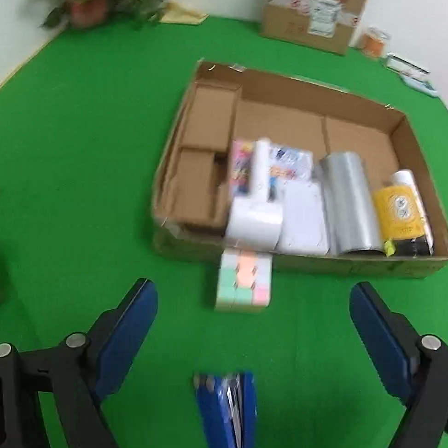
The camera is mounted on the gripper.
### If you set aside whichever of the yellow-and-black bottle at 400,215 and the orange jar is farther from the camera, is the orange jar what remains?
no

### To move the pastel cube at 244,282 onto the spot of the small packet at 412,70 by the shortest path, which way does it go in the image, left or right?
right

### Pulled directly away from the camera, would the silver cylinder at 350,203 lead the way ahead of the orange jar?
no

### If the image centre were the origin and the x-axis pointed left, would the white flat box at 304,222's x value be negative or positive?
negative

